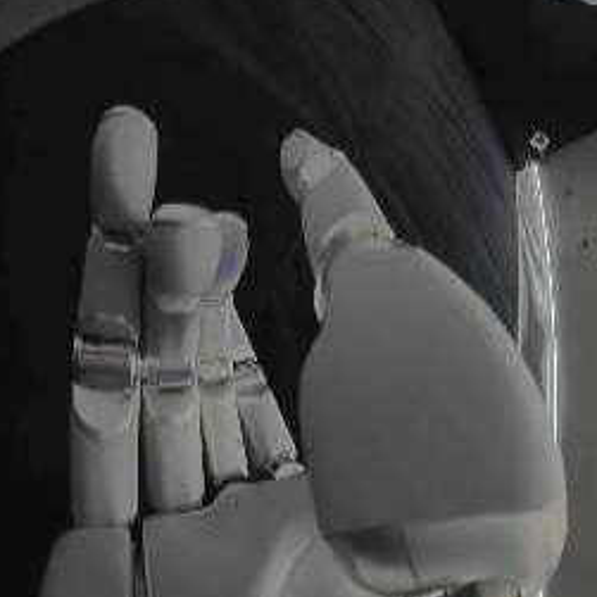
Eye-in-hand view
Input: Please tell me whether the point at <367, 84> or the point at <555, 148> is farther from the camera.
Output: the point at <555, 148>
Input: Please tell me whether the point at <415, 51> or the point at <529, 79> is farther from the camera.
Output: the point at <529, 79>
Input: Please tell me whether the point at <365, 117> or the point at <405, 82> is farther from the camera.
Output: the point at <405, 82>
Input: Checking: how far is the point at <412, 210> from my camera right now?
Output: 117 cm
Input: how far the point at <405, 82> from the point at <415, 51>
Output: 34 cm
